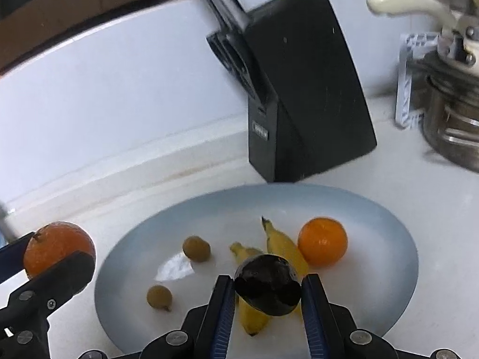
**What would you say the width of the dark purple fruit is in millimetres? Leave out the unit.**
29

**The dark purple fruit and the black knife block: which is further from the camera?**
black knife block

